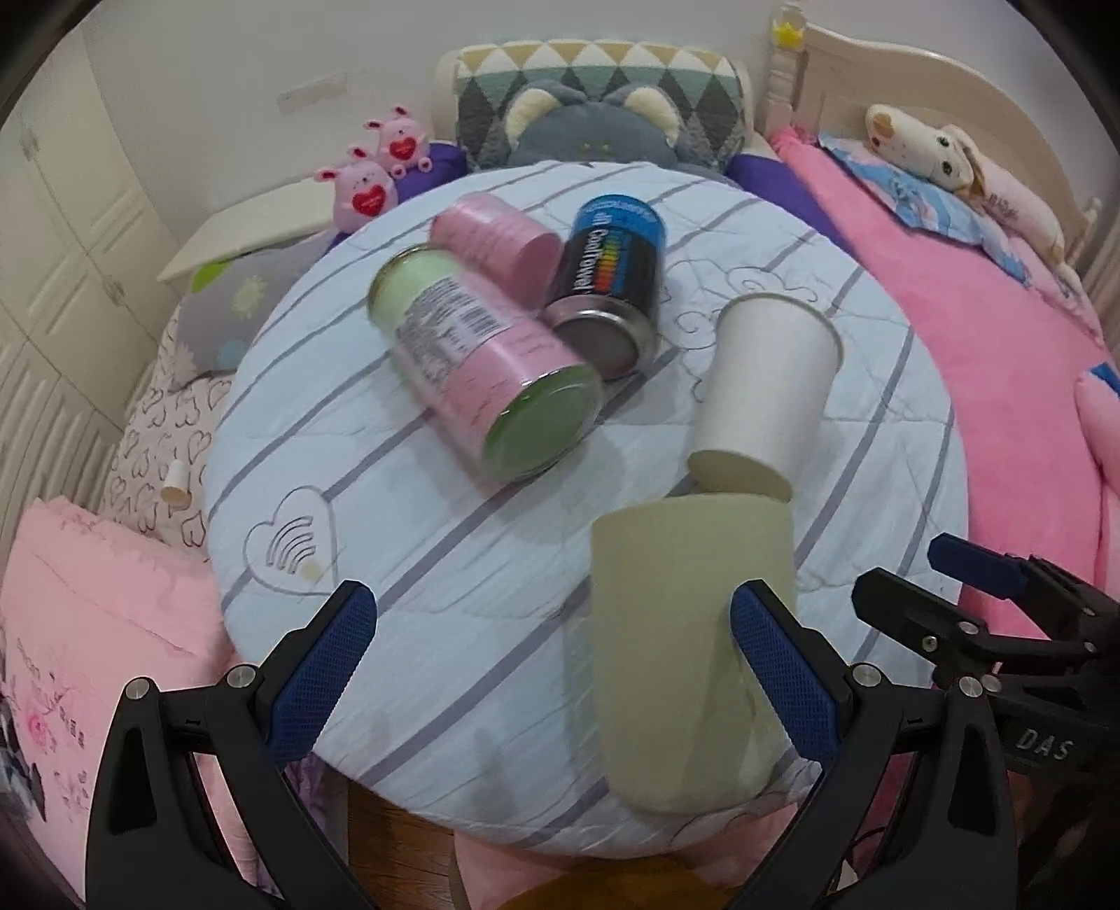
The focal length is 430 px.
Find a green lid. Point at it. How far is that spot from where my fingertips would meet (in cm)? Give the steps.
Where the fingertips would meet: at (550, 572), depth ≈ 13.1 cm
Green lid: at (554, 412), depth ≈ 18.0 cm
Forward = object depth − fingertip depth = 18.0 − 13.1 = 4.9 cm
Right of the fingertips ≈ 0.1 cm
Down from the fingertips ≈ -5.4 cm
Distance = √(forward² + right² + down²) = √(4.9² + 0.1² + (-5.4)²) = 7.3 cm
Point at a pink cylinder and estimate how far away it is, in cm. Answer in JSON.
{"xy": [491, 235], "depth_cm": 23.4}
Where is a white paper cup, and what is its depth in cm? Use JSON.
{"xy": [779, 355], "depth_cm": 16.8}
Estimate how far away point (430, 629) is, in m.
0.177
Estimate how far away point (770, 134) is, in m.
0.788
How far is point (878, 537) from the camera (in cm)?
17.9
